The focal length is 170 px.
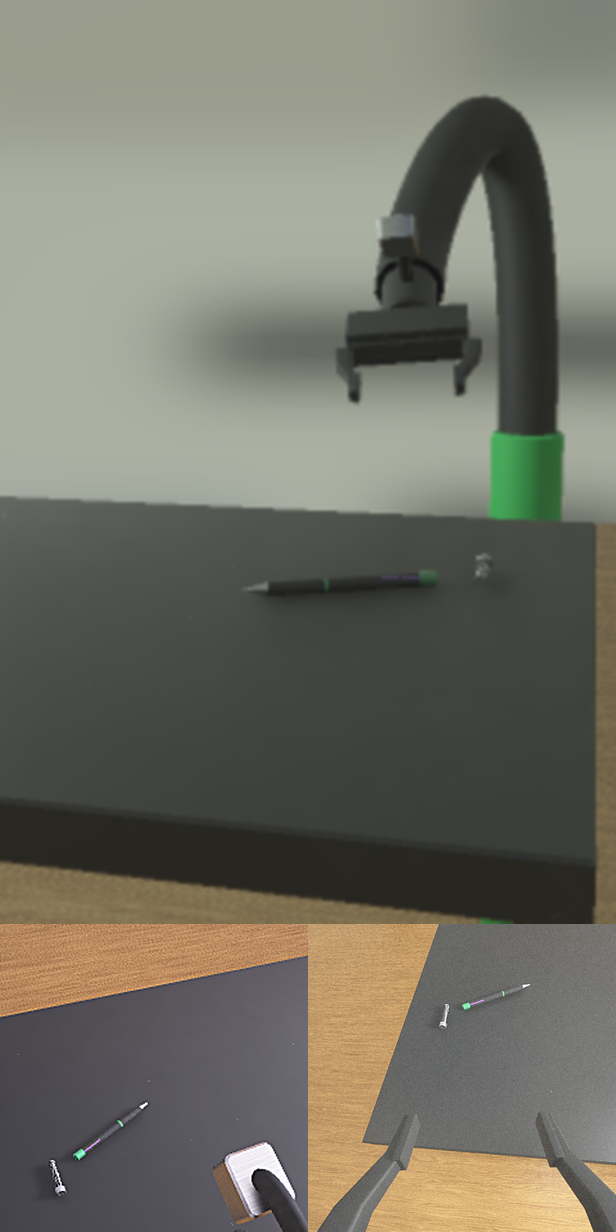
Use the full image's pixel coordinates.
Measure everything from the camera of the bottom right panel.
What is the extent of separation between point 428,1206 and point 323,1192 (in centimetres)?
62.0

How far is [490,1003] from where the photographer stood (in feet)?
1.07

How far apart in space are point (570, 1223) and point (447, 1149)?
3.313 ft

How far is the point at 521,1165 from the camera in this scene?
3.118ft

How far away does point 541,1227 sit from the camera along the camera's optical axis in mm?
821

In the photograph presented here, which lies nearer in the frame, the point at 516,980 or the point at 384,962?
the point at 516,980

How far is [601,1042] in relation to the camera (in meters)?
0.25

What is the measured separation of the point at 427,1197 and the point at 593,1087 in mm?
1045

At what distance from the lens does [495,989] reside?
0.34 meters

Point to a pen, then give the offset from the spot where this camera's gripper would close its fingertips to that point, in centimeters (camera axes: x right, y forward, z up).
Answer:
(493,996), offset (4.9, 19.8, 18.1)

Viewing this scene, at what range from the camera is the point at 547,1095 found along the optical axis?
233 mm

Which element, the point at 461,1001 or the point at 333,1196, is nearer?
the point at 461,1001

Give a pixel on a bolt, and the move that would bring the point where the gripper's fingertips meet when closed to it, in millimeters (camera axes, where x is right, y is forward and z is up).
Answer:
(444, 1018), offset (-42, 192, 136)

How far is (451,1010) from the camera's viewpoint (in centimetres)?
33.5

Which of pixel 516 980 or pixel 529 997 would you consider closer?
pixel 529 997

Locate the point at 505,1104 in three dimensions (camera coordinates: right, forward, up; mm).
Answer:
(61, 238, -37)

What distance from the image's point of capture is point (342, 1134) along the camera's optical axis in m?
1.22

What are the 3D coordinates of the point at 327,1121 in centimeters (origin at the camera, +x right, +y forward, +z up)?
(-89.9, 128.1, -29.7)

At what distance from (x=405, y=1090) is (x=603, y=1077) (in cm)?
29.1
